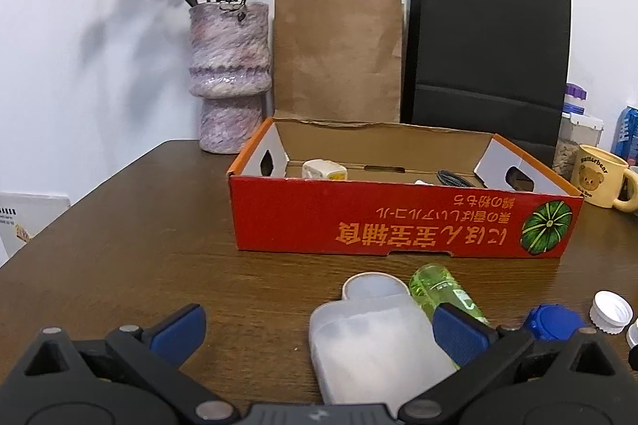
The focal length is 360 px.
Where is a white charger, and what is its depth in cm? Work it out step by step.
Pixel: (325, 170)
Endpoints: (301, 169), (347, 170)
Apparent size = √((347 - 301)² + (170 - 169)²) = 46 px
True size ≈ 5.1 cm
Distance = focal length · true size / apparent size = 360 · 5.1 / 46 = 39.9 cm
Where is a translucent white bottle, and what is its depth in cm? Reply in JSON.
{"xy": [370, 344], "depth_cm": 16.9}
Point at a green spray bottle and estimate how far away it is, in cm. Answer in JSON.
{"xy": [446, 294], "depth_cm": 21.5}
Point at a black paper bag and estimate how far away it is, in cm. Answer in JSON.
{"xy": [487, 58], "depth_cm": 44.5}
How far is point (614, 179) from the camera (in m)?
0.410
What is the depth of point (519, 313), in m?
0.239
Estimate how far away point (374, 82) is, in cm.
51.5
